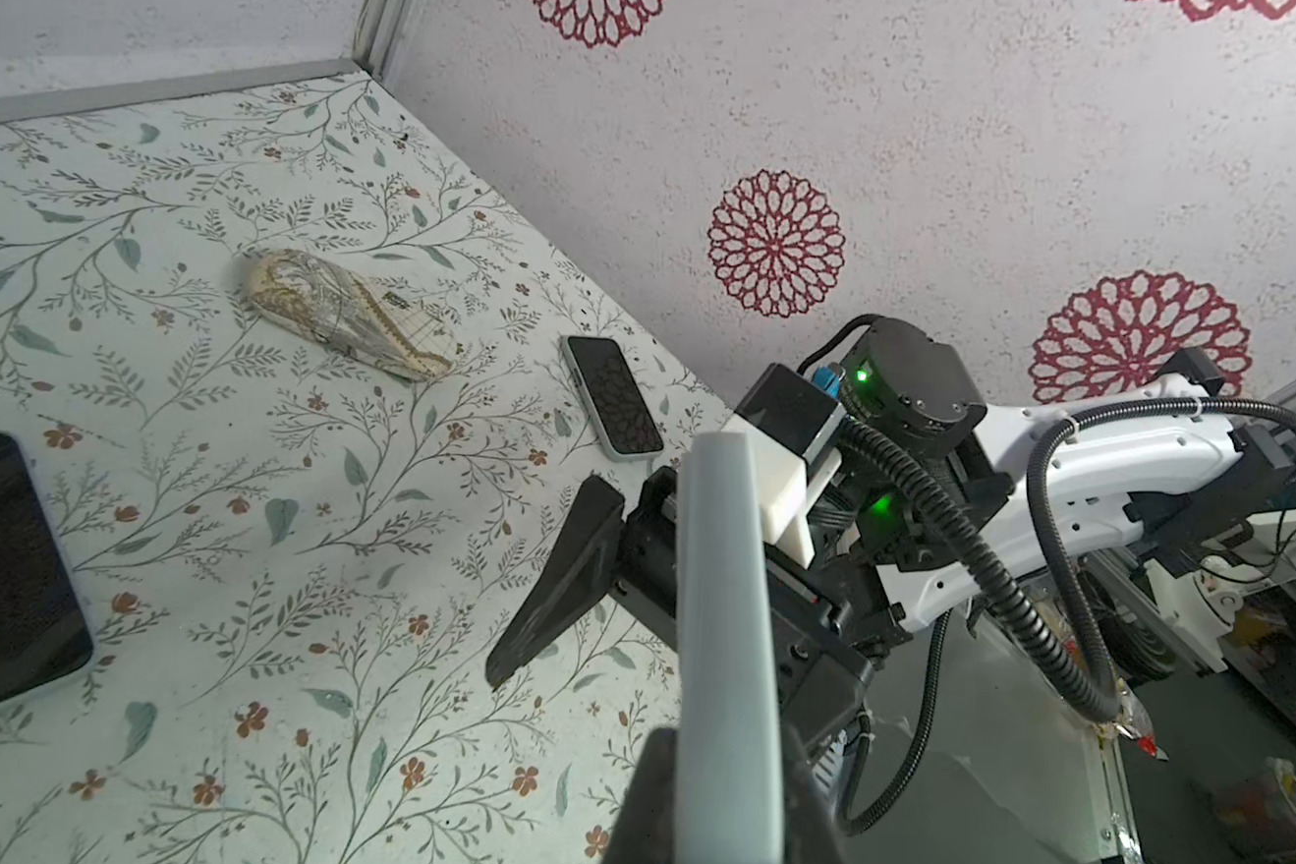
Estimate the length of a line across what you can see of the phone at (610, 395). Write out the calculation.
Real size ≈ 14.1 cm
Endpoints: (583, 336), (639, 457)
Apparent size = √((639 - 583)² + (457 - 336)²) = 133 px
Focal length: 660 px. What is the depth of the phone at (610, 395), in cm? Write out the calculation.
Depth = focal length × real size / apparent size = 660 × 14.1 / 133 = 70.0 cm
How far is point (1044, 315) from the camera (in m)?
0.739
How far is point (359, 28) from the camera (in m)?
0.789
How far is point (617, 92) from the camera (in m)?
0.778
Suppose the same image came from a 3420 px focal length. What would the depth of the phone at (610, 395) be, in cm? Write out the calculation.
Depth = focal length × real size / apparent size = 3420 × 14.1 / 133 = 362.6 cm
